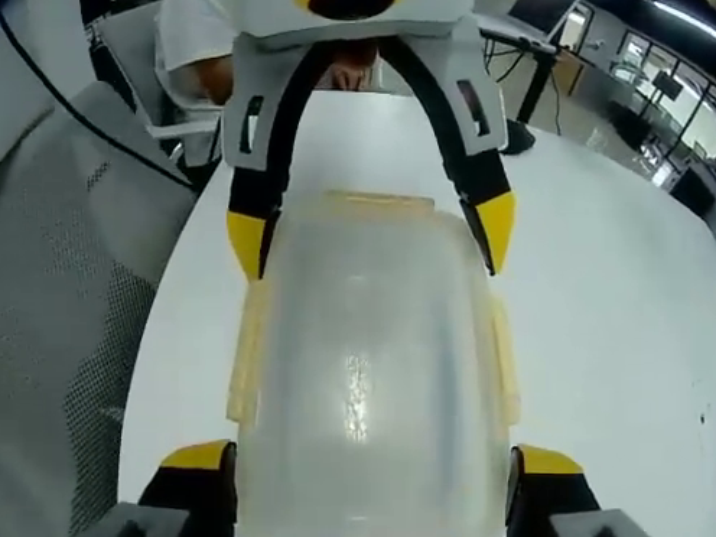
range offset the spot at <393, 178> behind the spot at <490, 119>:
18.1 centimeters
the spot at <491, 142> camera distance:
11.6 centimeters
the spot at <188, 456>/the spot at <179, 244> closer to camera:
the spot at <188, 456>
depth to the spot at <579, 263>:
25.1 centimeters
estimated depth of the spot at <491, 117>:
11.0 centimeters
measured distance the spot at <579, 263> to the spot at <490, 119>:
22.8 centimeters
